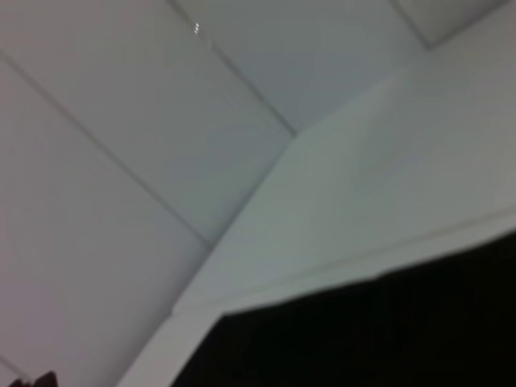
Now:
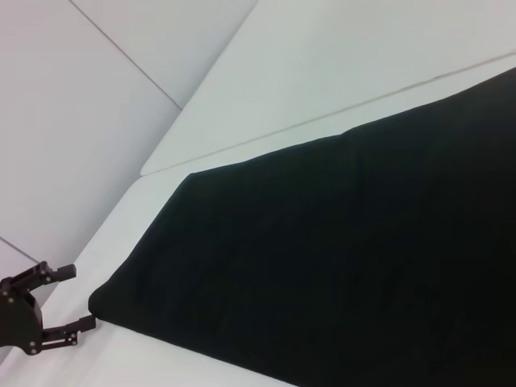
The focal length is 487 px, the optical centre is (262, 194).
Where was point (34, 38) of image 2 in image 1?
[79, 187]
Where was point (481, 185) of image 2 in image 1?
out of view
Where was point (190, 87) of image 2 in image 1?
[220, 225]
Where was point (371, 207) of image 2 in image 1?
[410, 353]
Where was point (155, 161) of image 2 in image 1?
[185, 300]
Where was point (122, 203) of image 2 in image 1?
[151, 345]
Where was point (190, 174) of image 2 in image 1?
[221, 314]
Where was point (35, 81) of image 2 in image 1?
[77, 226]
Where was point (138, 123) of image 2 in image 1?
[170, 262]
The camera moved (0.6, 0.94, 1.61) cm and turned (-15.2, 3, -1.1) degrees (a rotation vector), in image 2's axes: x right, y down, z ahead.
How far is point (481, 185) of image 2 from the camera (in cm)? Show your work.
In image 1: out of view, so can't triangulate
Depth ~ 31.1 cm
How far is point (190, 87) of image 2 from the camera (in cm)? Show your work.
In image 1: (220, 225)
Lens distortion: small
Corrected for the turn = (220, 225) rotated by (15.2, -3, 1.1) degrees = (194, 93)
Disparity in y = 93 - 87 = 6 px, too small to triangulate
Depth ~ 102.7 cm
